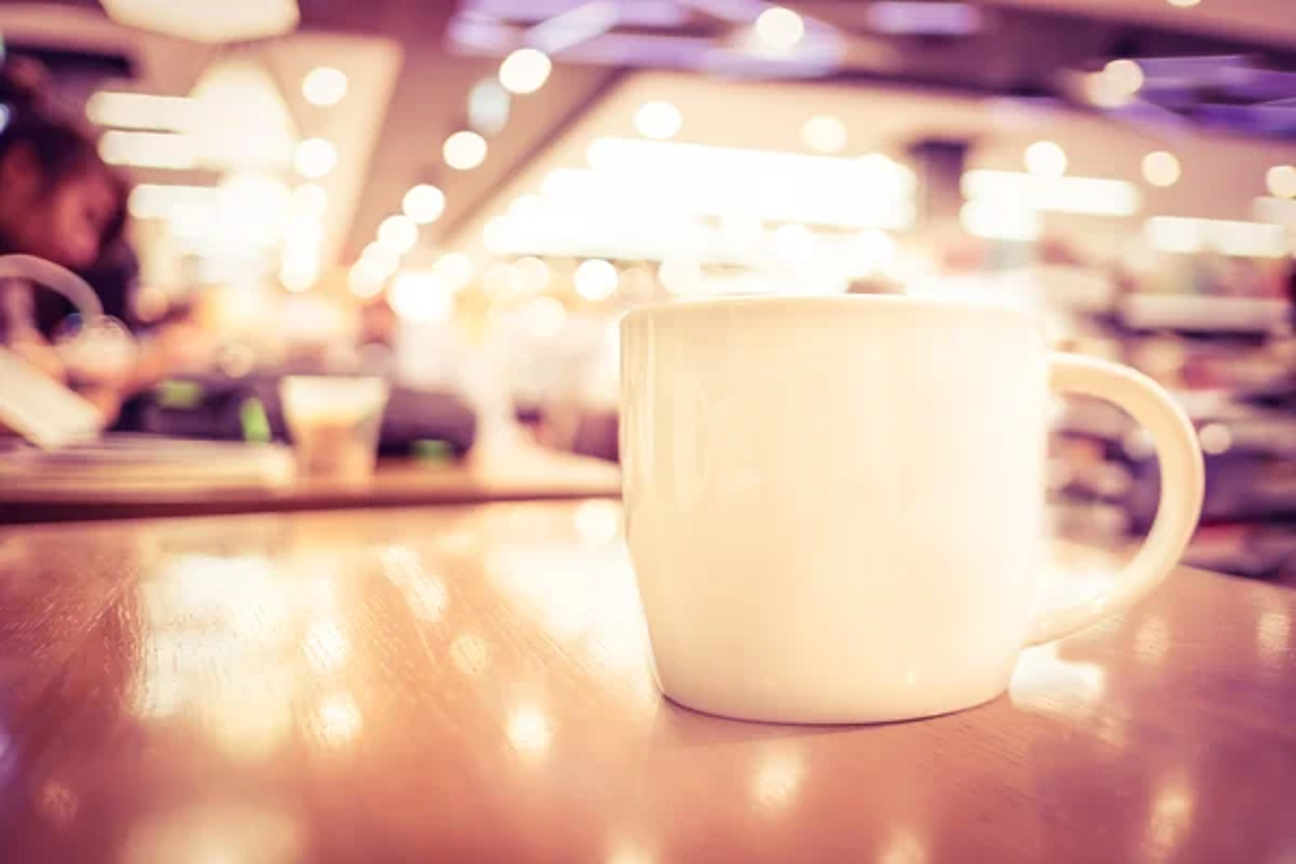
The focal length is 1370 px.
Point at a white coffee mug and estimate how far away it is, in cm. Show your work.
Position in the image: (860, 500)
Opposite edges: (627, 508), (1202, 491)
Size in the image = √((1202 − 627)² + (508 − 491)²) = 575 px
Real size ≈ 11.7 cm
Distance from the camera = focal length × real size / size in the image = 1370 × 11.7 / 575 = 27.9 cm
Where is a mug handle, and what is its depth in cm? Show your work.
Position in the image: (1171, 487)
Opposite edges: (1124, 610), (1143, 374)
Size in the image = √((1143 − 1124)² + (610 − 374)²) = 237 px
Real size ≈ 5.2 cm
Distance from the camera = focal length × real size / size in the image = 1370 × 5.2 / 237 = 30.1 cm
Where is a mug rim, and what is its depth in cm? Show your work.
Position in the image: (826, 303)
Opposite edges: (627, 312), (1033, 320)
Size in the image = √((1033 − 627)² + (320 − 312)²) = 406 px
Real size ≈ 8.1 cm
Distance from the camera = focal length × real size / size in the image = 1370 × 8.1 / 406 = 27.3 cm
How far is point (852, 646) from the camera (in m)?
0.276
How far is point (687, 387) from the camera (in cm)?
28.3
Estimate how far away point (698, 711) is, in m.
0.289
